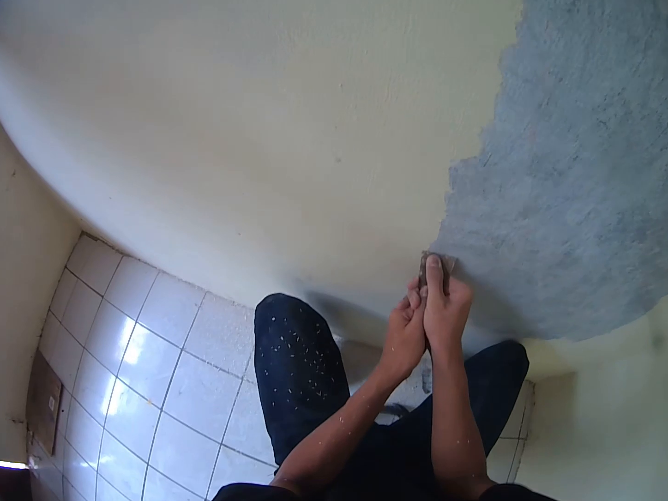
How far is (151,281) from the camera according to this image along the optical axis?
48.03 inches

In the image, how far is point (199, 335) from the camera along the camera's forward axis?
1.100 meters

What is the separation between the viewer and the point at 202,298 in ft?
3.869

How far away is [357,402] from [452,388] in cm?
13.5

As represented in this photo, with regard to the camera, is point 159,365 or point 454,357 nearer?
point 454,357

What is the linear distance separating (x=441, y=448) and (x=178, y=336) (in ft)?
3.729

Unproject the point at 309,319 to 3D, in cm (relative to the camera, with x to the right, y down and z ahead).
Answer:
(-5.3, 14.8, 60.2)

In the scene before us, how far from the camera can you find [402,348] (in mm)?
366

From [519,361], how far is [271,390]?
0.567 m

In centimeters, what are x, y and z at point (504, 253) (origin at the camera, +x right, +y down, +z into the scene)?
(21.9, 0.4, 32.1)

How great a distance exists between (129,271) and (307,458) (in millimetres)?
1399

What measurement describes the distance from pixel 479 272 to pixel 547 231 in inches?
5.29

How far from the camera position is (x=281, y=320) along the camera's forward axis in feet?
1.836

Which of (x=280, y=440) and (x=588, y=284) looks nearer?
(x=588, y=284)

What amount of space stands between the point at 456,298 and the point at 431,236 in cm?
9.2

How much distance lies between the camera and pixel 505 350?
1.941ft

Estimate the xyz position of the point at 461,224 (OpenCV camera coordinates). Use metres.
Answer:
(0.147, -0.030, 0.305)

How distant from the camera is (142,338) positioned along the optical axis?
1079 millimetres

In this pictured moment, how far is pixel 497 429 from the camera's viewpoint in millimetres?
469

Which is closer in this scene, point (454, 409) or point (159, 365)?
point (454, 409)

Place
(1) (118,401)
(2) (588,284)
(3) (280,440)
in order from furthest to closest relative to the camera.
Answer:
(1) (118,401) → (3) (280,440) → (2) (588,284)

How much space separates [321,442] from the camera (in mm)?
341

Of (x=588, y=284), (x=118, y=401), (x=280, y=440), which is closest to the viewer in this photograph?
(x=588, y=284)
